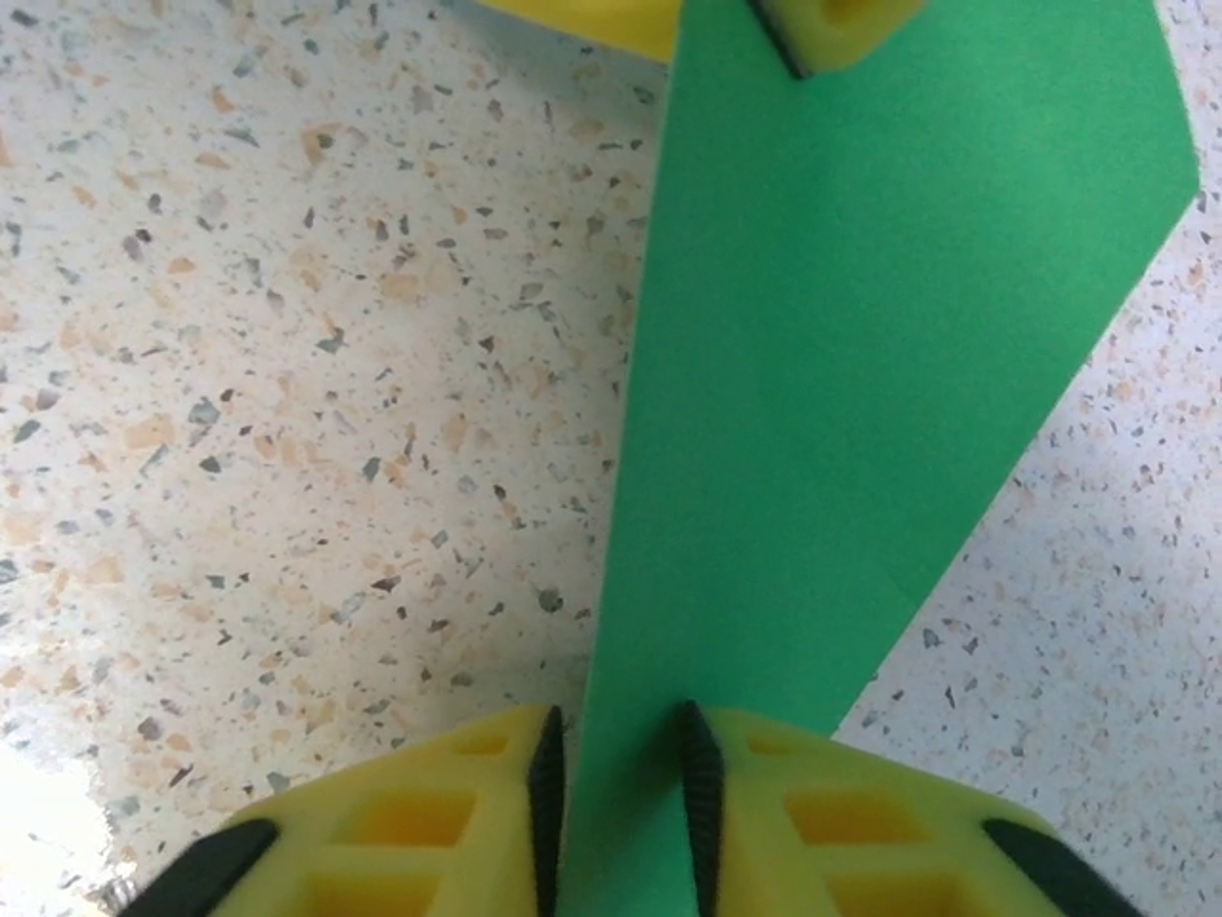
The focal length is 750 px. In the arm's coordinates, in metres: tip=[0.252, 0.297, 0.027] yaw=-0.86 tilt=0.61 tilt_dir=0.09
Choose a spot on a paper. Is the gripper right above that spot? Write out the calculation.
Paper: pixel (860, 383)
Where the gripper would land: (623, 742)
Error right in the picture ~ 0.045 m
Error up in the picture ~ 0.048 m
Picture right, in the arm's axes = (cos(yaw), sin(yaw)) = (cos(-0.86), sin(-0.86)) = (0.652, -0.758)
Picture up, in the arm's axes = (-sin(yaw), cos(yaw)) = (0.758, 0.652)
Move = error right * picture right + error up * picture up = 0.045 * (0.652, -0.758) + 0.048 * (0.758, 0.652) = (0.066, -0.003) m
Goal = tip + move = (0.252, 0.297) + (0.066, -0.003) = (0.318, 0.294) m
Distance to move = sqrt(0.066**2 + (-0.003)**2) = 0.066 m
Lined up (within 0.02 m)? 0.066 >= 0.02, so no
